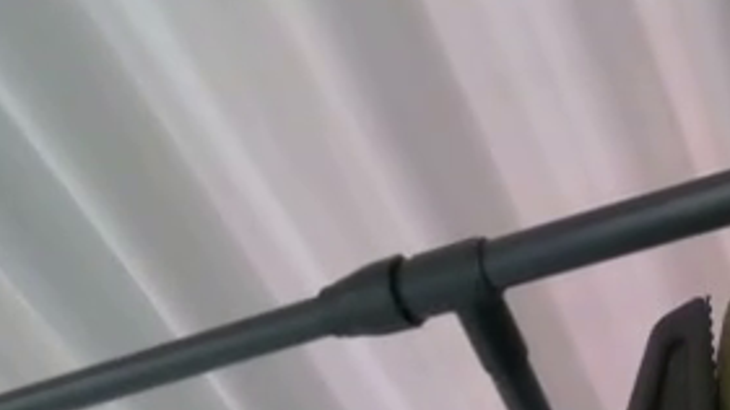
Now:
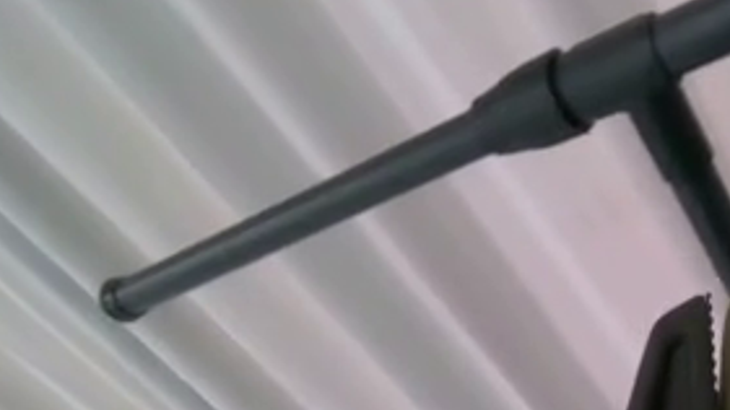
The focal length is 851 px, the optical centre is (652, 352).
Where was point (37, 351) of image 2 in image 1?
out of view
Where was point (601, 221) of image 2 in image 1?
[432, 368]
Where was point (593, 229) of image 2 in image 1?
[424, 375]
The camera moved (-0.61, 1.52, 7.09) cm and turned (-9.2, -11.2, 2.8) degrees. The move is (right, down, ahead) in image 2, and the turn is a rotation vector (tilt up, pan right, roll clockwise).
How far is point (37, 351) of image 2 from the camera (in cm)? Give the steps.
Match in image 1: out of view, so can't triangulate
Depth by eye ≈ 152.6 cm
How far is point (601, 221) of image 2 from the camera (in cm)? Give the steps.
Match in image 1: (432, 368)
Lens distortion: small
With the camera's turn undone = (432, 368) rotated by (9.2, 11.2, -2.8) degrees = (600, 238)
Shift in y = 238 - 221 = 17 px
Pixels from centre = 238 - 352 = -114 px
Depth = (focal length · move down - pixels from centre · move ahead) / shift = (851 · 1.52 - (-114) · 7.09) / 17 = (1293.52 - (-808.26)) / 17 = 2101.78 / 17 = 123.6 cm
